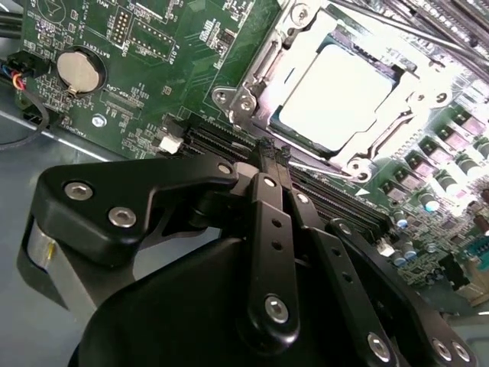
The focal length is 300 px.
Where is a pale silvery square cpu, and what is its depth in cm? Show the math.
Location: (332, 95)
Endpoints: (309, 138), (365, 61)
Apparent size = √((365 - 309)² + (138 - 61)²) = 95 px
Physical size ≈ 4.4 cm
Distance from the camera = focal length · physical size / apparent size = 300 · 4.4 / 95 = 13.9 cm
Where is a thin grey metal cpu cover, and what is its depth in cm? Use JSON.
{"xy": [260, 64], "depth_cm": 13.9}
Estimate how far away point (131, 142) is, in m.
0.174
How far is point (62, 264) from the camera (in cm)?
6.9
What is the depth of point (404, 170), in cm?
17.3
